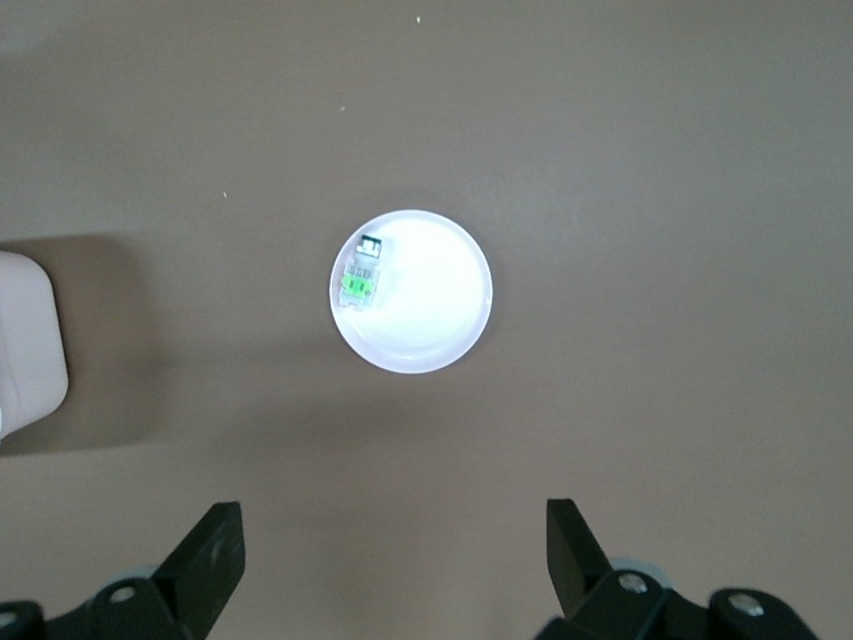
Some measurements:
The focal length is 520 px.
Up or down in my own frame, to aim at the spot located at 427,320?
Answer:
up
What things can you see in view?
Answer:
I can see a round white dish holding a small clear and green item, part of a white object at the left edge, a plain greyish-brown surface, and my two black gripper fingers.
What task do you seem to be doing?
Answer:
I may be picking up the small item or placing it on the dish, but a single photo doesn't show which.
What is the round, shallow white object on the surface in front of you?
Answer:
A white plate or dish
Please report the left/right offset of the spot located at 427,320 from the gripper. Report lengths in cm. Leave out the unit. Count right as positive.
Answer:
+1.2
